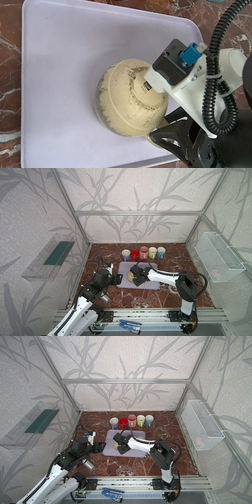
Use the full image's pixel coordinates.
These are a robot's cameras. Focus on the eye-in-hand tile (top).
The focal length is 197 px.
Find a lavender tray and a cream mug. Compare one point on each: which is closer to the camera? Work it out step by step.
Lavender tray: at (75, 43), depth ≈ 32.7 cm
Cream mug: at (129, 98), depth ≈ 23.8 cm
Compare the depths: 23.8 < 32.7
Closer: cream mug
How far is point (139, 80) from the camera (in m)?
0.244
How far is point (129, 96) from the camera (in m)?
0.238
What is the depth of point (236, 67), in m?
0.314
